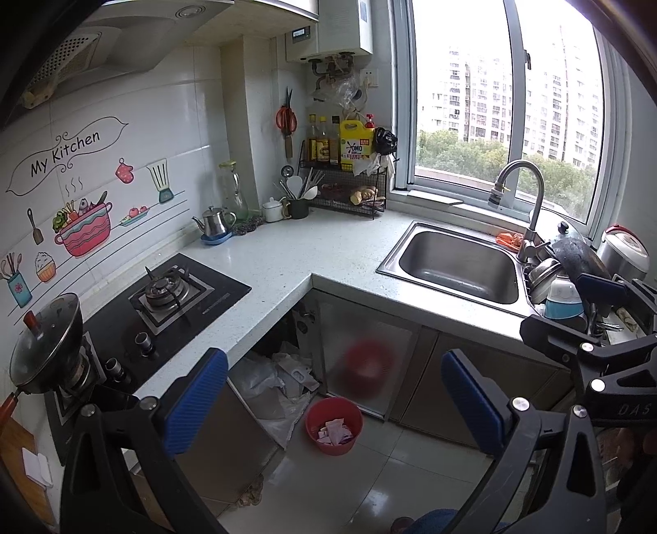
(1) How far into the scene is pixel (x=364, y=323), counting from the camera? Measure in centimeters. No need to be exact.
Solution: 66 cm
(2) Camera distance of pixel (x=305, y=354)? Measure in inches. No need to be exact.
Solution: 37 in
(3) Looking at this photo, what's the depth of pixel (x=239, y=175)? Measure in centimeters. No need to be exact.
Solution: 89 cm
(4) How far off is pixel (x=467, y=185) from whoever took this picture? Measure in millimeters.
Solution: 872 mm
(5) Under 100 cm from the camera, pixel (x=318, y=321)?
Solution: yes
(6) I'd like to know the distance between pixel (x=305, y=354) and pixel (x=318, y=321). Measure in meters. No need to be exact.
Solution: 0.25 m
